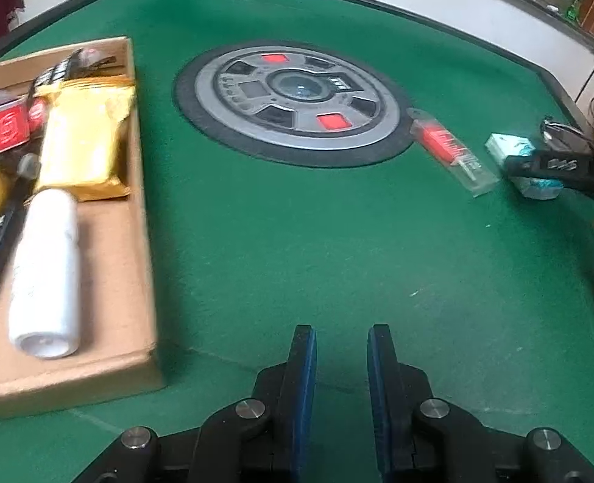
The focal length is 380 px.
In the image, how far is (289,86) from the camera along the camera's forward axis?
0.319 meters

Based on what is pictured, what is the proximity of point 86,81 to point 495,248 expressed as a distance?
0.292 meters

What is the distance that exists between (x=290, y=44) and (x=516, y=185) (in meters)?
0.287

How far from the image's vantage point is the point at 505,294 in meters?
0.213

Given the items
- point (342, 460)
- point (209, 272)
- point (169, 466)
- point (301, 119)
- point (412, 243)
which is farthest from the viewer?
point (301, 119)

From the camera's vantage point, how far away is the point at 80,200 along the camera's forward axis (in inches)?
7.69

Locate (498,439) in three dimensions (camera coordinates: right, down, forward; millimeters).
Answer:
(43, 44, 65)

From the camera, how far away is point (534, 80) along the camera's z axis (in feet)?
1.756

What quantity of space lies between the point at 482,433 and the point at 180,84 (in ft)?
1.070

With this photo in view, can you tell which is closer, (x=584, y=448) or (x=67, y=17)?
(x=584, y=448)

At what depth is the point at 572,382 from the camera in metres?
0.176

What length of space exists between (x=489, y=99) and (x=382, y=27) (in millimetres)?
206

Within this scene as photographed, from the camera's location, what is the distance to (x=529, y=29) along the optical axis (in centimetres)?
99.6

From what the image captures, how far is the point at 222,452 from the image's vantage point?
0.215ft

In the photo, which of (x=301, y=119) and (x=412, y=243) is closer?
(x=412, y=243)

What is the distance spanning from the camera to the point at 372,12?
1.789ft

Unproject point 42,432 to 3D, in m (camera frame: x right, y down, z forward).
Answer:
(-0.115, 0.083, 0.122)
